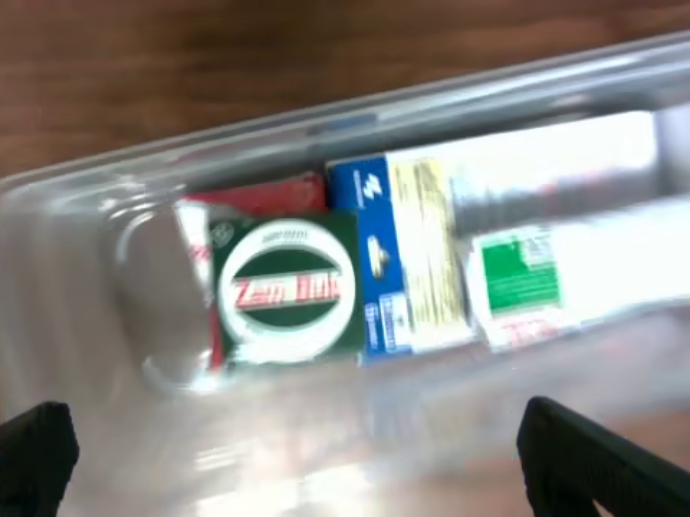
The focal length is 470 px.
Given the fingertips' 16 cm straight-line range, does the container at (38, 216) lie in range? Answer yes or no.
No
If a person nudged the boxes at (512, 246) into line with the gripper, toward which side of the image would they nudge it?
Left
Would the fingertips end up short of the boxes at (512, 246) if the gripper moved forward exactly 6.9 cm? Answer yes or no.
Yes
